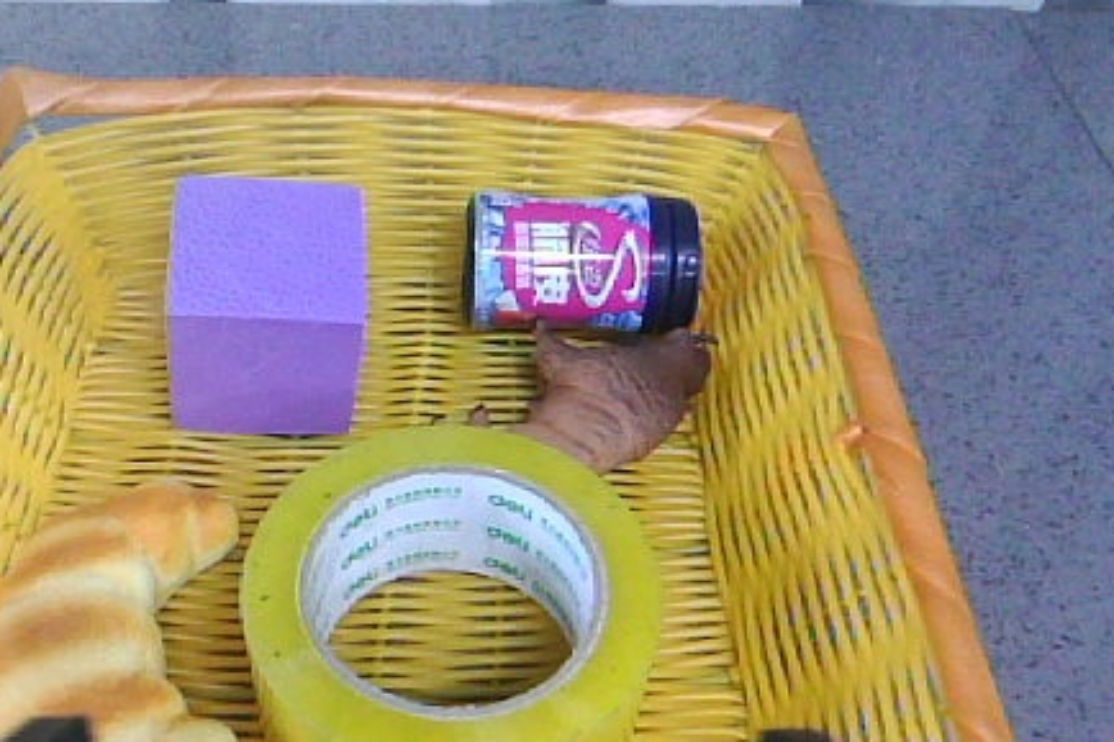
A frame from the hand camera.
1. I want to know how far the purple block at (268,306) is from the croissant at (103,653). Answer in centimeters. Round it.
12 centimetres
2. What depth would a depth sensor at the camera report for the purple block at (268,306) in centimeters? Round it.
38 centimetres
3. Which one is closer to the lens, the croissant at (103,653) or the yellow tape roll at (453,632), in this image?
the croissant
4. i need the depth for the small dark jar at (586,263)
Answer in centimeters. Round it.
43 centimetres
